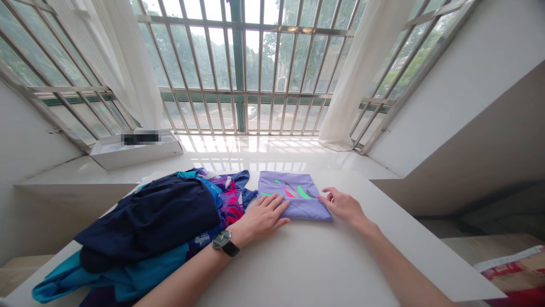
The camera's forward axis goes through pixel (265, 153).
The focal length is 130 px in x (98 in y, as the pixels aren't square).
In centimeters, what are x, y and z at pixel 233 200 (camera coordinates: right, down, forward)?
(-9.4, 18.3, 38.7)

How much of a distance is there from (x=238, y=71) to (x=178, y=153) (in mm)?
823

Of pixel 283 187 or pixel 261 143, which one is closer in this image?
pixel 283 187

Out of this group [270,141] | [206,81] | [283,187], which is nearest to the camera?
[283,187]

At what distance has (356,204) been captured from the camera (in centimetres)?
35.1

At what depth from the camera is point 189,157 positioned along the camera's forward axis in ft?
4.792

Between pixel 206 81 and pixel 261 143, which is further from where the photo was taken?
pixel 261 143

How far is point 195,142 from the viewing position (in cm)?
123.2

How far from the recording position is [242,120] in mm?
1145

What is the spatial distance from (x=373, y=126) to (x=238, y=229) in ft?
3.384

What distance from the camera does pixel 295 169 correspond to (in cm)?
152.1

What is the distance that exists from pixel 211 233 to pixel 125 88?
1165 mm

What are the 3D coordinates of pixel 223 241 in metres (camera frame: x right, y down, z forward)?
(-0.084, 0.232, 0.263)

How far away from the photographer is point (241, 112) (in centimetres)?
109.5

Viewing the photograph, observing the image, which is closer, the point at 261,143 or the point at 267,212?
the point at 267,212

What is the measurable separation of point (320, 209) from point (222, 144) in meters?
1.101

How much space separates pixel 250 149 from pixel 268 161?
26.6 centimetres

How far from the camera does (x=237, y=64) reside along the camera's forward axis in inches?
33.93

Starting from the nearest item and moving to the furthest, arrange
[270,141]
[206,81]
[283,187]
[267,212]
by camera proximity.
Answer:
1. [267,212]
2. [283,187]
3. [206,81]
4. [270,141]

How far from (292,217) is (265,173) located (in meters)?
0.227

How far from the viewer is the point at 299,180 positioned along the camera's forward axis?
0.518 metres

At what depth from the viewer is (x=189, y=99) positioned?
0.951 m

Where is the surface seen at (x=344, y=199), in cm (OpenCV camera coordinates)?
(21.7, 16.8, 36.1)
